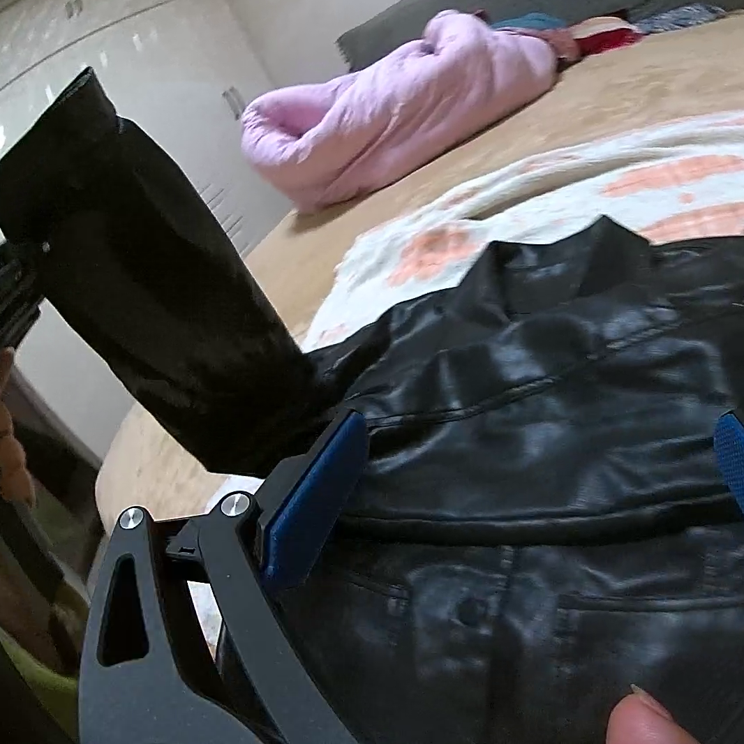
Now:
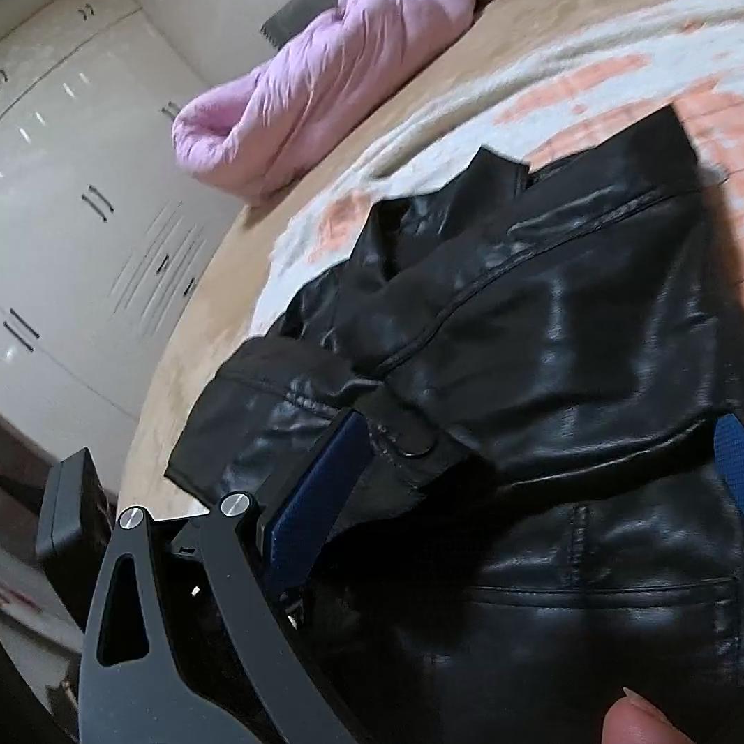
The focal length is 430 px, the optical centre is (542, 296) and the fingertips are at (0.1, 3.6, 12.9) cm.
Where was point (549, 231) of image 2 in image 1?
[700, 304]
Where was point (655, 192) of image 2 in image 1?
out of view
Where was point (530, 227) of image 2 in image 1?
[683, 299]
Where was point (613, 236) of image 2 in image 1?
out of view
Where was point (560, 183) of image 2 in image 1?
[705, 267]
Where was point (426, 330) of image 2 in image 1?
[566, 369]
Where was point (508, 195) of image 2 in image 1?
[640, 264]
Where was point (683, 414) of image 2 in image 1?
out of view
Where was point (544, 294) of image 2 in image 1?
[698, 355]
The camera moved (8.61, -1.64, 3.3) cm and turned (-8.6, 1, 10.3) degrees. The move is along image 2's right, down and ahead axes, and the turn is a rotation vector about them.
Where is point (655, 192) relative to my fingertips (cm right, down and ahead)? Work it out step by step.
Same point in image 1: out of view, so can't triangulate
Depth ≈ 20.5 cm
Right of the camera ≈ 5.6 cm
Down from the camera ≈ -5.2 cm
From the fingertips = (right, down, depth) - fingertips = (5.6, -5.2, 20.5) - (0.1, 3.6, 12.9) = (5.5, -8.8, 7.6) cm
Would the fingertips close on that exact spot? no
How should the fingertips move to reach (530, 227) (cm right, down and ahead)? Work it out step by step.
Same point in image 1: (683, 299)
Lens distortion: small
Without the rotation = (683, 299) rotated by (8.6, -1, -10.3) degrees = (669, 210)
Shift in x = 669 - 530 = 139 px
Pixels from centre = 669 - 542 = 127 px
Depth = (focal length * move right - pixels from centre * move ahead) / shift = (430 * 8.61 - 127 * 3.3) / 139 = (3702.3 - 419.1) / 139 = 3283.2 / 139 = 23.6 cm
Right of the camera = (x - centre x) * depth / focal length = (530 - 542) * 23.6 / 430 = -0.7 cm
Down from the camera = (y - centre y) * depth / focal length = (227 - 296) * 23.6 / 430 = -3.8 cm
From the fingertips = (right, down, depth) - fingertips = (-0.7, -3.8, 23.6) - (0.1, 3.6, 12.9) = (-0.8, -7.4, 10.7) cm
Would the fingertips close on that exact spot? no
